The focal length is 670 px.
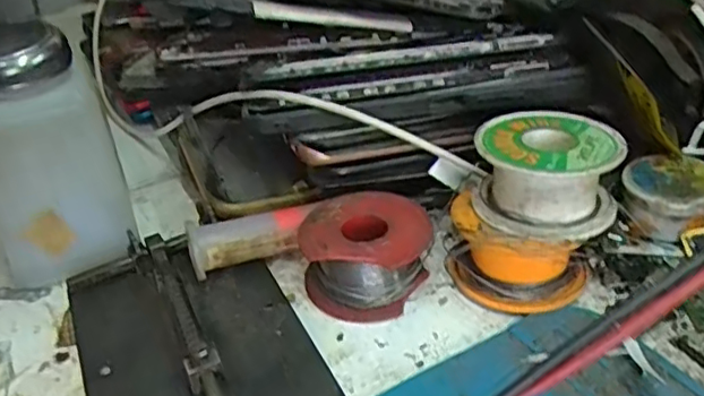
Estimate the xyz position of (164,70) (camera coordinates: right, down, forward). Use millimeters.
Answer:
(-103, -70, 370)

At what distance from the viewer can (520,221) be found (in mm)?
250

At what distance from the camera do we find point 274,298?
27.1 centimetres

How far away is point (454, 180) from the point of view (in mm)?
299

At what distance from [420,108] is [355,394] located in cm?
13.4

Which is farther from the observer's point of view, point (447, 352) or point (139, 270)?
point (139, 270)

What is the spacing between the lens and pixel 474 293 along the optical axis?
26.4cm

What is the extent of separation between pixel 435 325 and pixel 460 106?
102 mm

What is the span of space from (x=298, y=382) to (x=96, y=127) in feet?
0.393

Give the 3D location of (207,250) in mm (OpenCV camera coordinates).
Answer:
(-58, 21, 270)

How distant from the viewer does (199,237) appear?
0.270m

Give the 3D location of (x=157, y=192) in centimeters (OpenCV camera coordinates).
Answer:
(-10.2, -0.3, 35.3)

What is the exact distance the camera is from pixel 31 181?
275mm

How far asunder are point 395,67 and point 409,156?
41mm

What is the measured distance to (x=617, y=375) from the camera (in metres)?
0.226

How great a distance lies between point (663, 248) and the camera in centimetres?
27.7

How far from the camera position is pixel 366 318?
26.0 centimetres

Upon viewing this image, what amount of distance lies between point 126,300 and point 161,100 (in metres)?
0.159

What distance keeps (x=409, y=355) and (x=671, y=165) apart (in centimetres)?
14.5

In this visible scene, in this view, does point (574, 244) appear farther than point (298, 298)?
No

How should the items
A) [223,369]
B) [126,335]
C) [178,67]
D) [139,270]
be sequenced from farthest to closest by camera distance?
1. [178,67]
2. [139,270]
3. [126,335]
4. [223,369]

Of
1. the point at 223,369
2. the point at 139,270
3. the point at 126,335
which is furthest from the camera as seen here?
the point at 139,270

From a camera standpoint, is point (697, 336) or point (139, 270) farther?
point (139, 270)
